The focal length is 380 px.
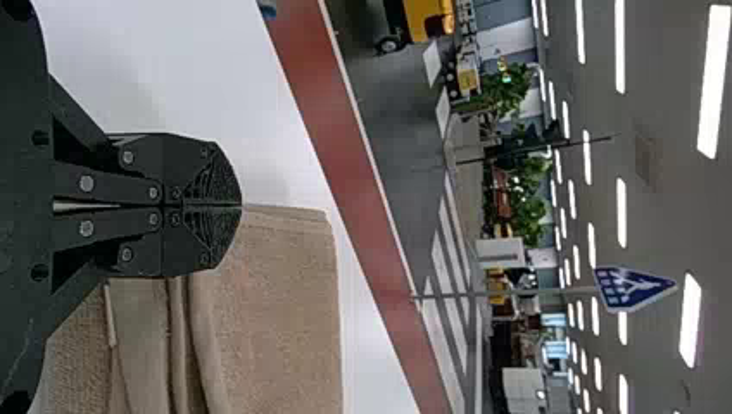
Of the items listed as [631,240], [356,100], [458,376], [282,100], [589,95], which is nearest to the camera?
[282,100]

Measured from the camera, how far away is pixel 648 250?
16.999 feet

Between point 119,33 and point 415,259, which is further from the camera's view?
point 415,259

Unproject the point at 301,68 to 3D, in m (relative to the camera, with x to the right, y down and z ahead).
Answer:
(-0.393, -0.833, 2.260)

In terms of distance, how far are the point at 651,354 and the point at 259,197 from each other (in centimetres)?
679.7

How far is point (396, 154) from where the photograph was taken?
3885mm

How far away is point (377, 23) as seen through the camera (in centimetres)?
397.2

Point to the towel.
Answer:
(285, 311)

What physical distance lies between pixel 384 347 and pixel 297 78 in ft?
6.41

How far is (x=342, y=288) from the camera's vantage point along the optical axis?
0.46 m

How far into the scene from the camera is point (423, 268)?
416.1 centimetres

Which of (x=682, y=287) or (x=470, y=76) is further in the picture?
(x=470, y=76)

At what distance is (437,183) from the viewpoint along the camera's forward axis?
564.4 centimetres

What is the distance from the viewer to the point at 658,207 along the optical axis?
15.176ft

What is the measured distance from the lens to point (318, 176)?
43.7 cm

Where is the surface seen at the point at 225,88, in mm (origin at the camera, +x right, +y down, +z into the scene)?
(-119, -99, 314)

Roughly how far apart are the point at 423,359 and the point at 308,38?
9.980ft

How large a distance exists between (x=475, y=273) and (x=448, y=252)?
2.21 meters
